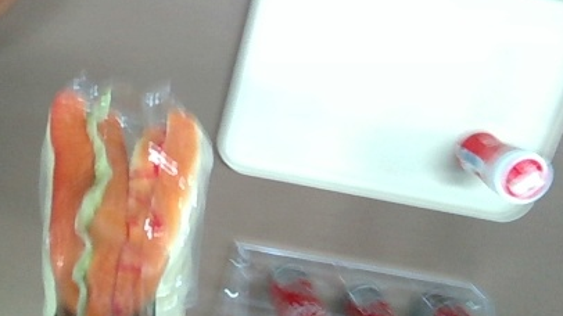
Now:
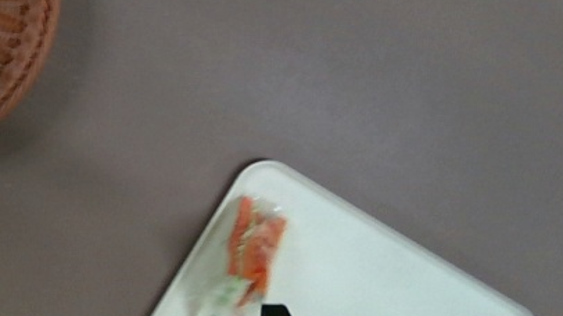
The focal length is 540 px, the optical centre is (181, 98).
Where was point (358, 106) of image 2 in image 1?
out of view
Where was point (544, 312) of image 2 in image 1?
out of view
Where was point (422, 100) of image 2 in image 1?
out of view
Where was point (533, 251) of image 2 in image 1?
out of view
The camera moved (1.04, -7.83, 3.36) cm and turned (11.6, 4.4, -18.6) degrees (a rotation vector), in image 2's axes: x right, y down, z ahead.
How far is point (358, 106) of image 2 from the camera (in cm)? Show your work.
In image 1: out of view, so can't triangulate
Estimated depth ≈ 54.9 cm
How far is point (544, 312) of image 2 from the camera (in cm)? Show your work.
In image 1: out of view, so can't triangulate
Estimated depth ≈ 57.4 cm
